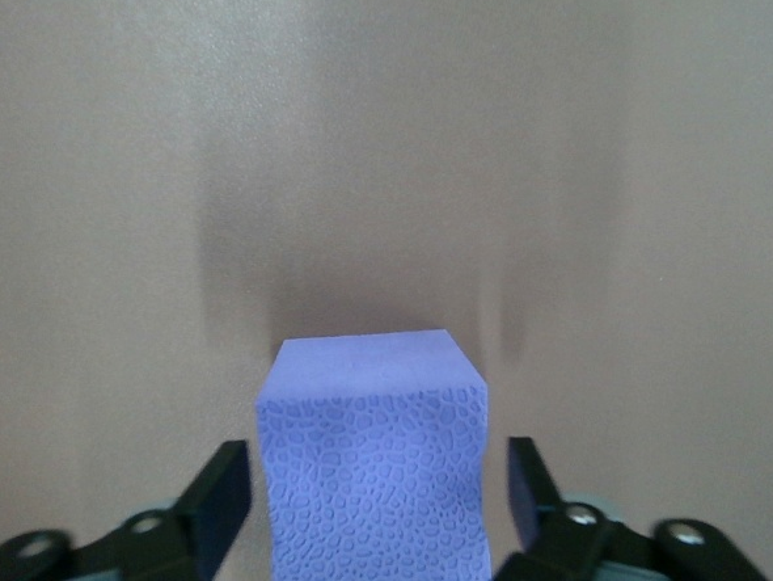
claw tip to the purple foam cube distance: 4 centimetres
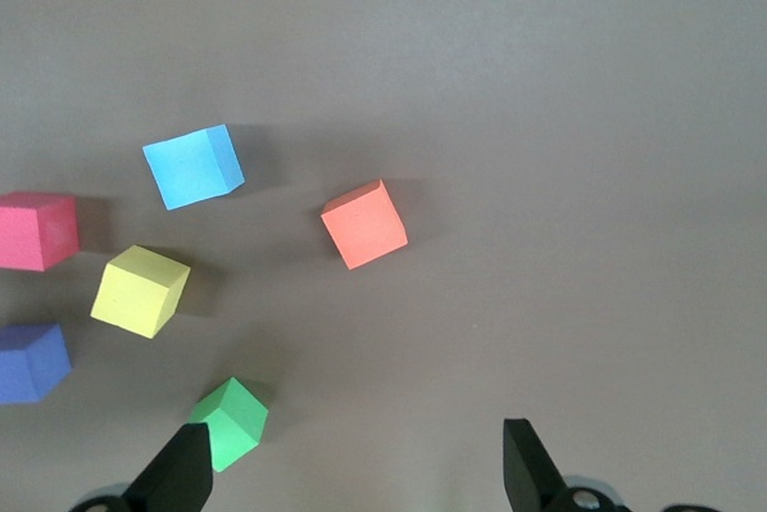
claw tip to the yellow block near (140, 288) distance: 39 centimetres
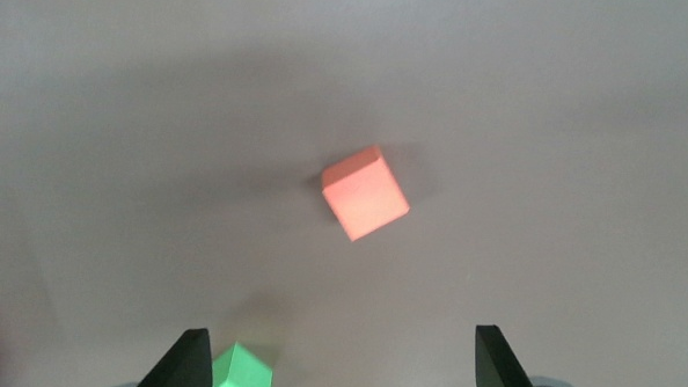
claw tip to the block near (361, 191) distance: 26 centimetres
